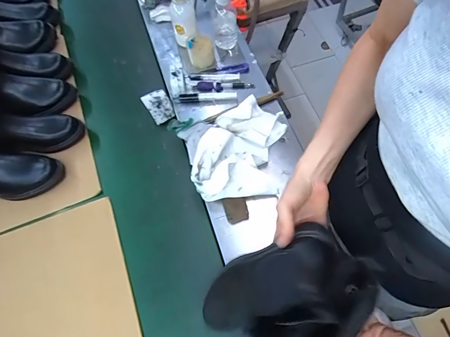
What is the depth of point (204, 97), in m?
0.670
